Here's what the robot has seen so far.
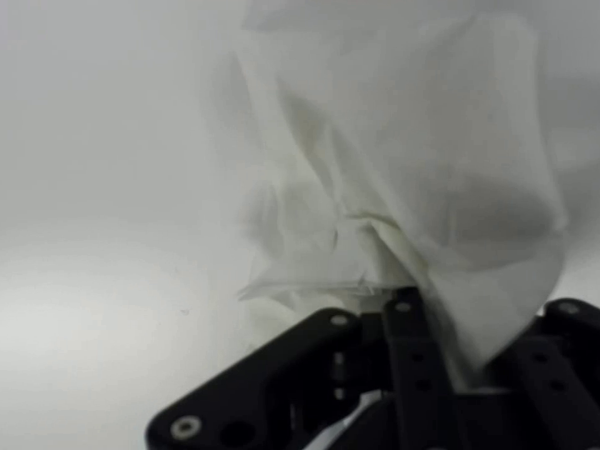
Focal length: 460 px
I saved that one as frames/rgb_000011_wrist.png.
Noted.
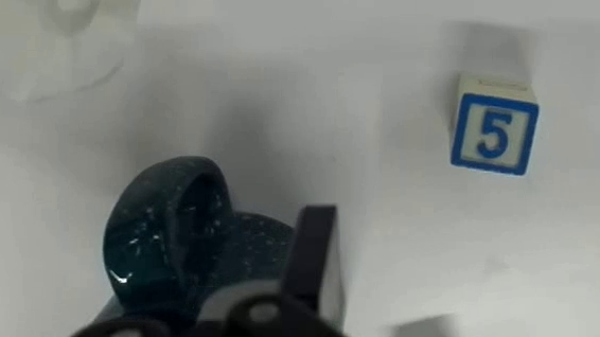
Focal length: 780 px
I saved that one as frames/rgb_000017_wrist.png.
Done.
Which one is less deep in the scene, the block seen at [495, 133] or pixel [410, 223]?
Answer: The block seen at [495, 133]
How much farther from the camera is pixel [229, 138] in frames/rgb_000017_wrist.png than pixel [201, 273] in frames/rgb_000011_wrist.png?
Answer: 139 millimeters
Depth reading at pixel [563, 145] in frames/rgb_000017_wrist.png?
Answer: ~315 millimeters
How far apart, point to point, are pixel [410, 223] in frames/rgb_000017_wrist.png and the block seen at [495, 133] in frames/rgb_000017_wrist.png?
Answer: ~66 millimeters
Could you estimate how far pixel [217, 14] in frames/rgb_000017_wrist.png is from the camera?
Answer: ~321 millimeters
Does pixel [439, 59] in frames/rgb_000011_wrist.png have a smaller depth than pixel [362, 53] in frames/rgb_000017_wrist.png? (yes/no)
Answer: Yes
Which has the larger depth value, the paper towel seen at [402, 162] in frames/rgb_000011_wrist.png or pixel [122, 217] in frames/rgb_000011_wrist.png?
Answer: Pixel [122, 217] in frames/rgb_000011_wrist.png
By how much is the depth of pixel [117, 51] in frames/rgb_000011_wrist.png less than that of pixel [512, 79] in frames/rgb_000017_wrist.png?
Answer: 136 millimeters
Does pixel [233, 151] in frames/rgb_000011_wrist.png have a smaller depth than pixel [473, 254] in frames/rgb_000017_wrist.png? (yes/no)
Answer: Yes
